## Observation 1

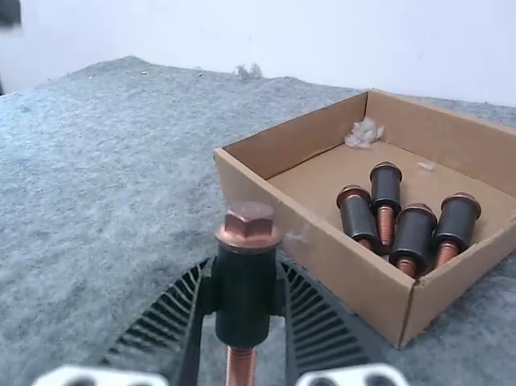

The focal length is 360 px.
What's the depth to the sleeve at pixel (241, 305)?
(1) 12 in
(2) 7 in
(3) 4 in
3
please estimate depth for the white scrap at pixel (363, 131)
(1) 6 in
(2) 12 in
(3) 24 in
2
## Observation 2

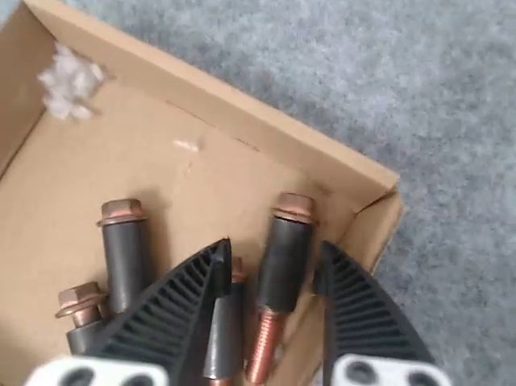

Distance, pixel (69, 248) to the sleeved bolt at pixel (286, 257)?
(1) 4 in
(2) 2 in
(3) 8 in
1
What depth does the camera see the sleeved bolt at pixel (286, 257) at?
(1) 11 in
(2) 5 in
2
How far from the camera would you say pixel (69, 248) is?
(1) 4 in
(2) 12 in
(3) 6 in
3
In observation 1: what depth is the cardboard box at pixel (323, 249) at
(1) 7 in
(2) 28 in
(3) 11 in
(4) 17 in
1
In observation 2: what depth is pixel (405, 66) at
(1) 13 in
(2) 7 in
2
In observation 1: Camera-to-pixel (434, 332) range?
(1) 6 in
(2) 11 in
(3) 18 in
1
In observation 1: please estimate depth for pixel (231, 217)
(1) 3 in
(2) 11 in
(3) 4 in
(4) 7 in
3
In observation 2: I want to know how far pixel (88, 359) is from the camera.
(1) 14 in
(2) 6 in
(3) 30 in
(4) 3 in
4
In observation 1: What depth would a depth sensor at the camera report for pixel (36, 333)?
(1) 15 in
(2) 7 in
2
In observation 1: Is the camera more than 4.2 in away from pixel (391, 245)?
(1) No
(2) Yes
2
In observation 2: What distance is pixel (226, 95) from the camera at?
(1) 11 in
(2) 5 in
2
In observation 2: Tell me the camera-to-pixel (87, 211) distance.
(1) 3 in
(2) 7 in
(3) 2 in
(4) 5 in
2
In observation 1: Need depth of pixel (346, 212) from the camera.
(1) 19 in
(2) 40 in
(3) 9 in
3
